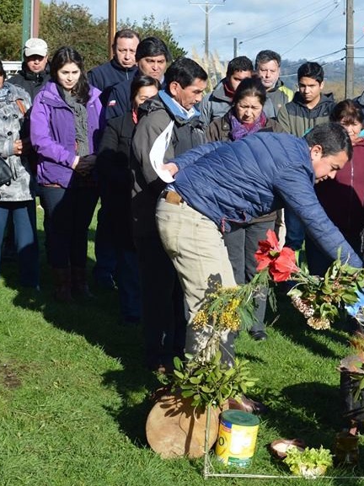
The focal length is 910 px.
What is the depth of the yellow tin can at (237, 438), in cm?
491.4
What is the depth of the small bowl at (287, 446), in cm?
515.2
